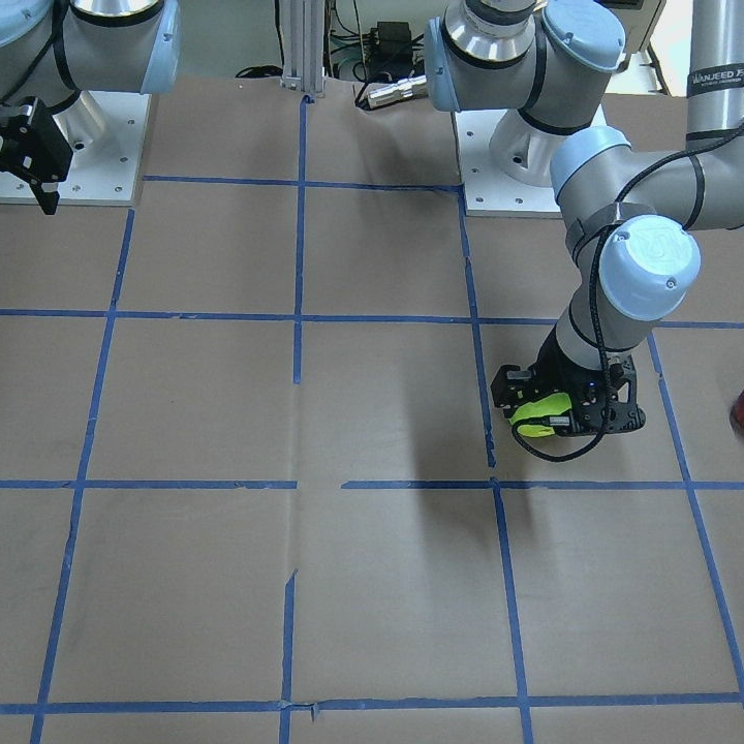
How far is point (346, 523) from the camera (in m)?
0.832
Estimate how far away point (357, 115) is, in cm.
116.2
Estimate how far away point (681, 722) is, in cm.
74.3
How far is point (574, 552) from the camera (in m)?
0.829
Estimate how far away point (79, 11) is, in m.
0.876
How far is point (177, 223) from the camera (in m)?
1.040
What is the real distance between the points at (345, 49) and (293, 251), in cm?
154.1
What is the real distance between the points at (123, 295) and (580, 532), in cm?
66.2
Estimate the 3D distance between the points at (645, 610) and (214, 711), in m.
0.476
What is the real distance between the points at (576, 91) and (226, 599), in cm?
78.3
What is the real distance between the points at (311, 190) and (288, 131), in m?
0.128
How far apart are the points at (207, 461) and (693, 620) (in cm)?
58.1
